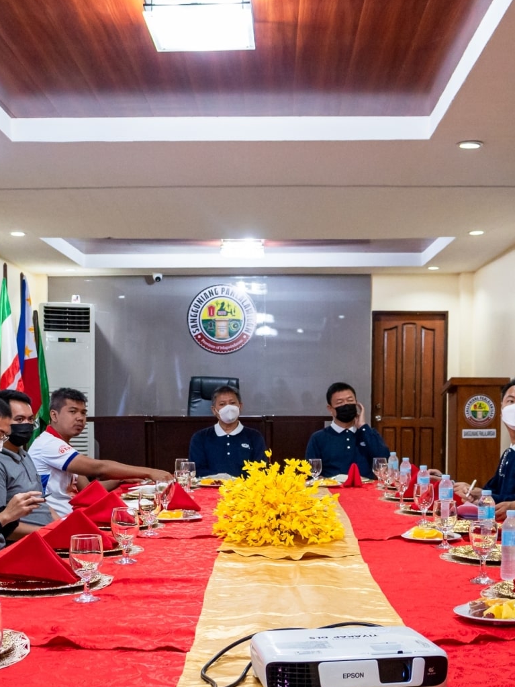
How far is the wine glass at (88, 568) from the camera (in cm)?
210.9
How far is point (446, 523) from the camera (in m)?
2.998
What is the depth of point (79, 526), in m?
2.498
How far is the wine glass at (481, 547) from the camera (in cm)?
241.6
